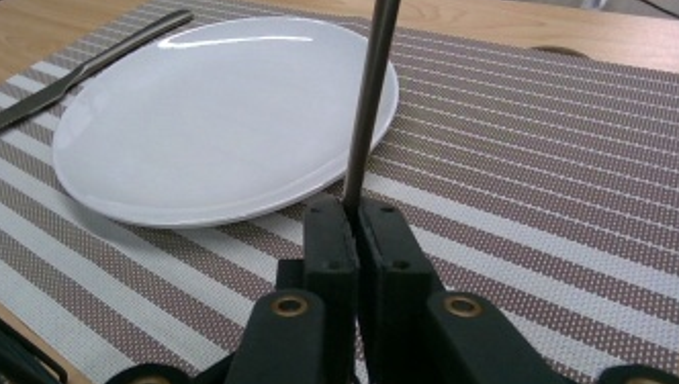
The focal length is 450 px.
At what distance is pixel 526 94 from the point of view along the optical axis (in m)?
0.265

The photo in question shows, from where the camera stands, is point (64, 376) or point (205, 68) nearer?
point (64, 376)

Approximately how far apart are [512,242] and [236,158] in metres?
0.144

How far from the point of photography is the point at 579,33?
1.017 ft

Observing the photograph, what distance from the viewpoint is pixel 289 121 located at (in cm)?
26.0

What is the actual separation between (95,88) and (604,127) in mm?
302

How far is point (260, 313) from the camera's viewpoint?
67mm

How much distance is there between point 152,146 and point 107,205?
0.062m

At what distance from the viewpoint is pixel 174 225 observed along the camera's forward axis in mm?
192

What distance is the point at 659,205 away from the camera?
0.660 ft

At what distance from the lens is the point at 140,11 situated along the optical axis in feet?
1.347

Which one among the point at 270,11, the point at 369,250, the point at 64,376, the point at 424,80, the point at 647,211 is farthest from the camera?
the point at 270,11

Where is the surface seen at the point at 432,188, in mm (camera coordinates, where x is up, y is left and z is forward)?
(1, -44, 218)

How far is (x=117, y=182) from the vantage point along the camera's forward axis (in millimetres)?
227

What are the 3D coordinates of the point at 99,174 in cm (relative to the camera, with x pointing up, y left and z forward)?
(0.9, 12.9, 23.0)

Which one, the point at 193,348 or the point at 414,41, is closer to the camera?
the point at 193,348

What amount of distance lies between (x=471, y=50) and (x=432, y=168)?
0.394 ft

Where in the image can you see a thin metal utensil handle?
(375,76)
